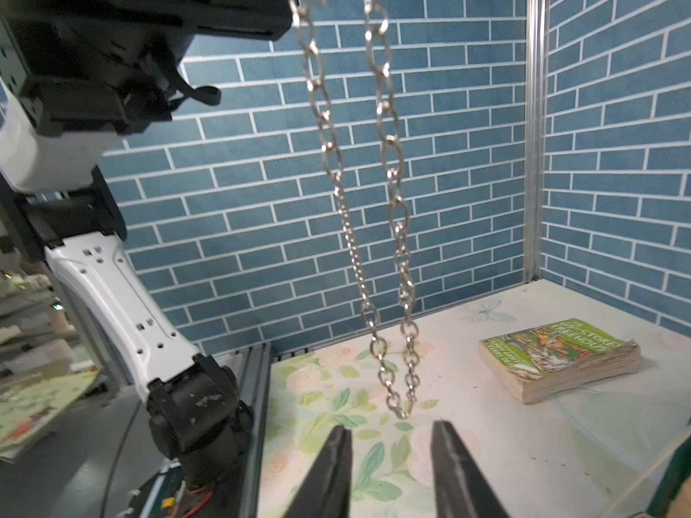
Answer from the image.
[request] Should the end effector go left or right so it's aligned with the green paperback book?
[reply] Right.
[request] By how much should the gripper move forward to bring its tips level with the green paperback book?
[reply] 28.4 cm.
